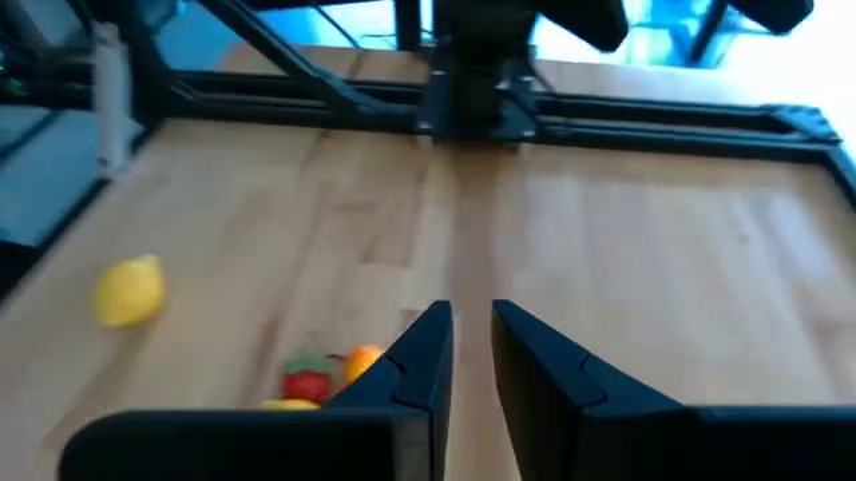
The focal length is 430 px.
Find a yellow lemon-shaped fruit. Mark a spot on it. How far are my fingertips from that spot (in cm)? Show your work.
Where the fingertips would meet: at (478, 313), depth ≈ 10.9 cm
Yellow lemon-shaped fruit: at (129, 287), depth ≈ 31.3 cm
Ahead = object depth − fingertip depth = 31.3 − 10.9 = 20.4 cm
Right of the fingertips ≈ -23.5 cm
Down from the fingertips ≈ 1.7 cm
Total distance = √(ahead² + right² + down²) = √(20.4² + (-23.5)² + 1.7²) = 31.2 cm
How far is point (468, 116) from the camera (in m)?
0.459
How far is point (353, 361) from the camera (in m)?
0.290
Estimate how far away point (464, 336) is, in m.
0.327
